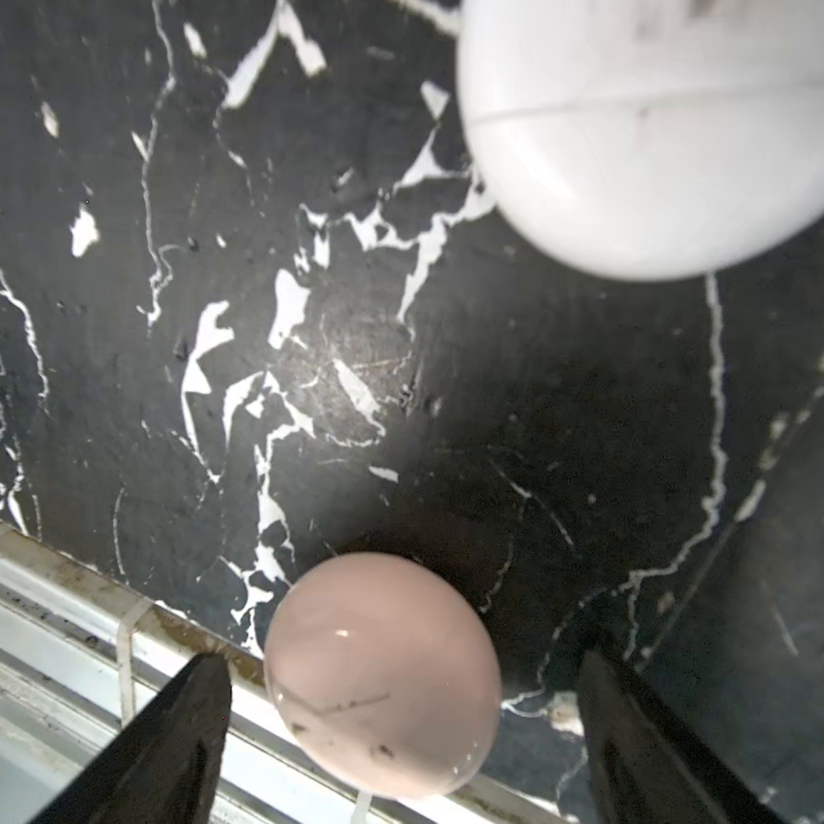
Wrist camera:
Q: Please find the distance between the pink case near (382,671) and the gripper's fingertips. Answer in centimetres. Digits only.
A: 1.1
